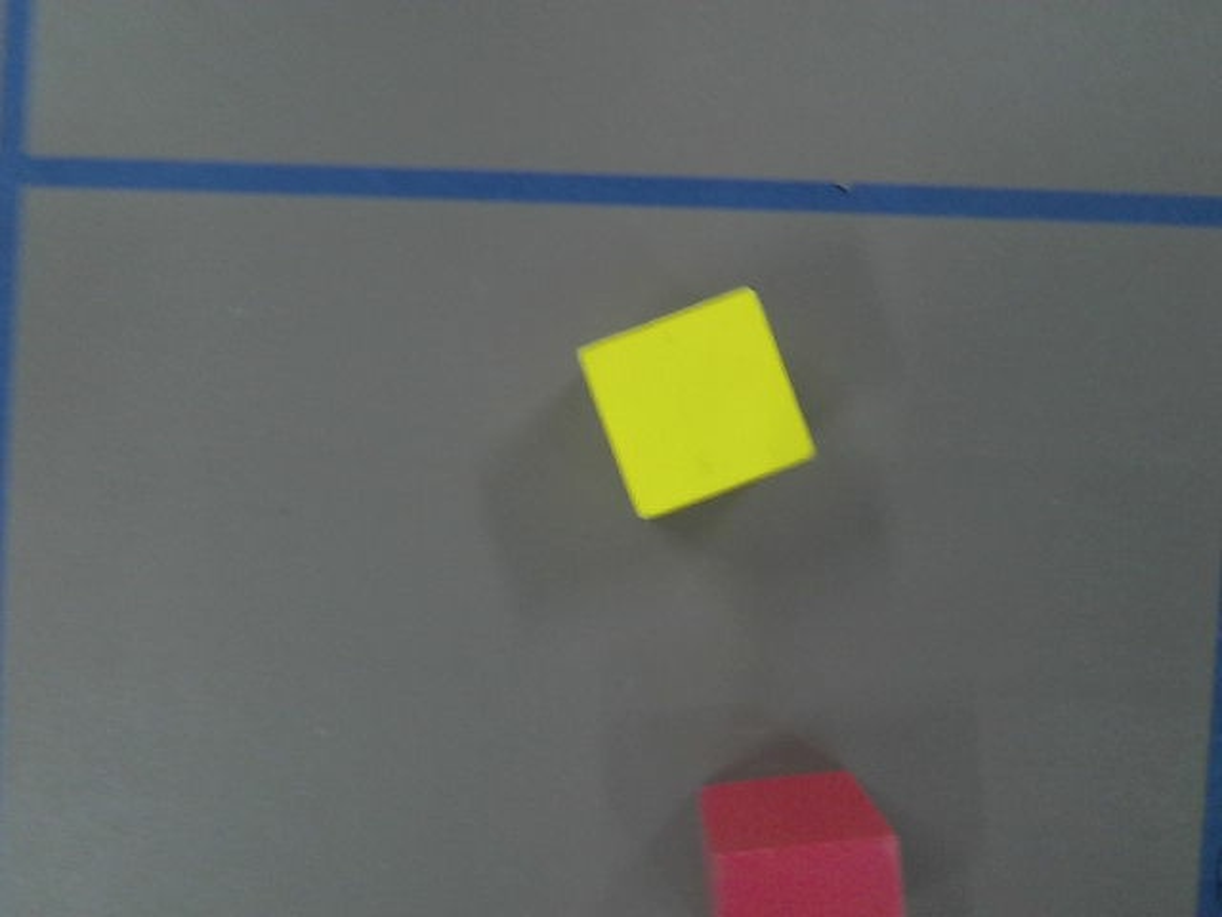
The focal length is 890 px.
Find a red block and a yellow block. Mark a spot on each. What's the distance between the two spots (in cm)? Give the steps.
Red block: at (804, 845), depth ≈ 23.8 cm
Yellow block: at (690, 386), depth ≈ 23.6 cm
Gap in the image plane ≈ 12.7 cm
Depth gap = 23.8 - 23.6 = 0.2 cm
Total distance = √(gap in the image plane² + depth gap²) = √(12.7² + 0.2²) = 12.7 cm
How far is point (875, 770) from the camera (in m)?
0.288
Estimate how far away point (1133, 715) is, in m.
0.288
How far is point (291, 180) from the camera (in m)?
0.285
